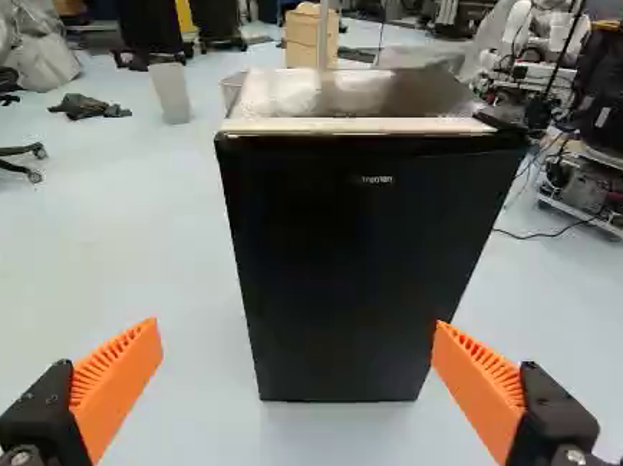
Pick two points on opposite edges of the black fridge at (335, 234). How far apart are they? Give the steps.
Real span ≈ 45.0 cm
Edges: (231, 236), (488, 233)
Apparent span = √((488 − 231)² + (236 − 233)²) = 257 px
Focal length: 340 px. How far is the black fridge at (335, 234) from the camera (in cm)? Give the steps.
Distance = focal length × real span ÷ apparent span = 340 × 45.0 ÷ 257 = 59.5 cm
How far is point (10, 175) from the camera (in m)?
2.042
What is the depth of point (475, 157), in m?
0.502
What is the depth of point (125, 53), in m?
4.495
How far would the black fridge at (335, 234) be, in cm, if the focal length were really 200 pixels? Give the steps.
Distance = focal length × real span ÷ apparent span = 200 × 45.0 ÷ 257 = 35.0 cm
